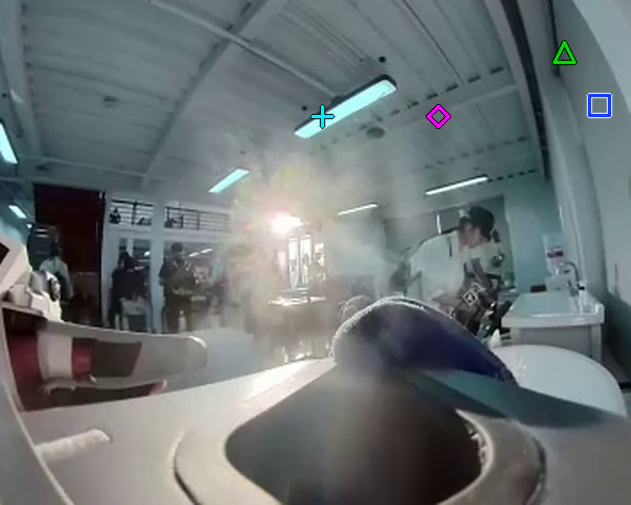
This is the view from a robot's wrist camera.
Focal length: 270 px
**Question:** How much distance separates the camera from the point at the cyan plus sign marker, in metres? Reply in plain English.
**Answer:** Its depth is about 2.34 m.

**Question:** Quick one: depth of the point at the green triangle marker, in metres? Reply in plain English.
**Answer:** Its depth is about 1.01 m.

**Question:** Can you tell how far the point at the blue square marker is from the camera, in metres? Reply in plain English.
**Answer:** 0.76 m, roughly.

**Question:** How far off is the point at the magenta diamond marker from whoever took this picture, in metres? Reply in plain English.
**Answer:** 2.47 m from the camera.

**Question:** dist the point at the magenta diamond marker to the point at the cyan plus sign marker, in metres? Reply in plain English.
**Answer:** About 1.28 m apart.

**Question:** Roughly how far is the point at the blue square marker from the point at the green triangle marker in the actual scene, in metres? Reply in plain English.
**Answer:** It's about 0.69 m.

